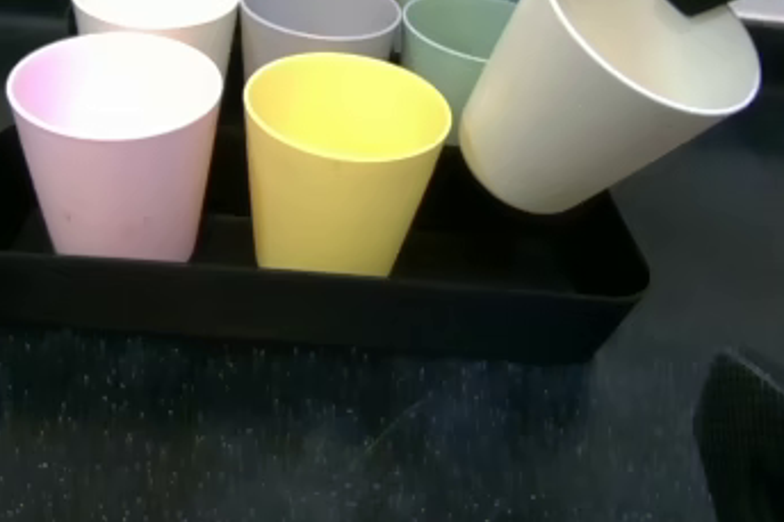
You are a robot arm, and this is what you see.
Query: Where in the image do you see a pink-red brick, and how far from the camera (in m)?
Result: I'd need a view that shows the pink-red brick, and this one doesn't.
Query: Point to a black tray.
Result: (281,302)
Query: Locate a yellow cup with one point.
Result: (343,162)
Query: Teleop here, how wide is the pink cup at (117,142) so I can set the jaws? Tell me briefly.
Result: roughly 0.065 meters
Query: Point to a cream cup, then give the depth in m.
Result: (600,74), 0.220 meters
